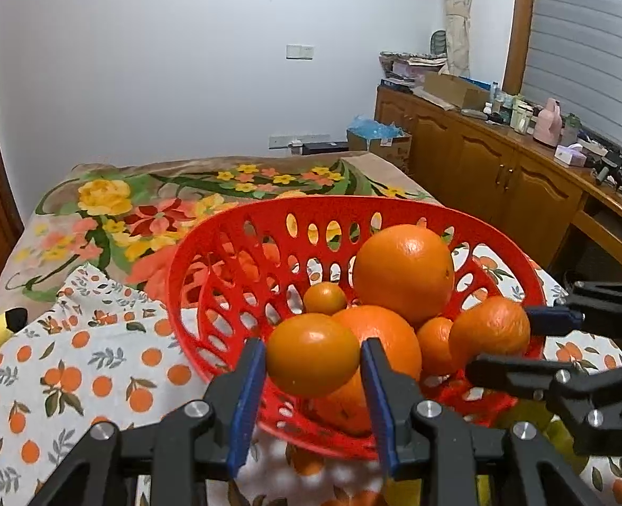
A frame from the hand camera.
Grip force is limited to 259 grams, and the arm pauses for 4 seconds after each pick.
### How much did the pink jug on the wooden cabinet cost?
Can't tell from the photo.

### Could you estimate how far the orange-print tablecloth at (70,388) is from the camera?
19.9 centimetres.

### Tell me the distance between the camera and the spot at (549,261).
111.4 centimetres.

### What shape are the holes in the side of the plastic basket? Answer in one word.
Oval

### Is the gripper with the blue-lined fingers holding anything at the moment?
Yes, it has a smooth, round orange fruit between its fingers.

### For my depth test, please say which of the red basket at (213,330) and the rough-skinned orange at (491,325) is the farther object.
The red basket.

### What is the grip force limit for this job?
The grip force limit is 259 grams.

